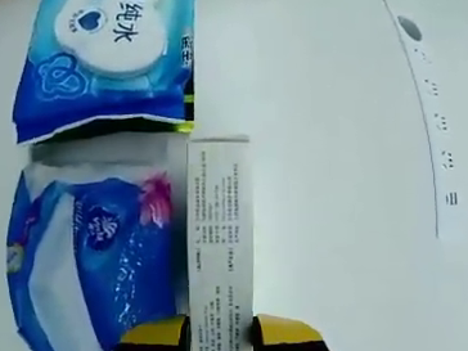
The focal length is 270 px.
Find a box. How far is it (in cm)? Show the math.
Pixel: (221, 228)
Edge pixels: (189, 265), (252, 264)
Size in the image = sqrt((252 - 189)**2 + (265 - 264)**2) = 63 px
Actual size ~ 2.7 cm
Depth = focal length * actual size / size in the image = 270 * 2.7 / 63 = 11.6 cm
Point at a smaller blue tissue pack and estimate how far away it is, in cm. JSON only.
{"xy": [112, 36], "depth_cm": 12.8}
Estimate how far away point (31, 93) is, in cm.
11.5
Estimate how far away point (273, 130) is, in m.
0.184
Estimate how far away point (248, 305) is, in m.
0.111
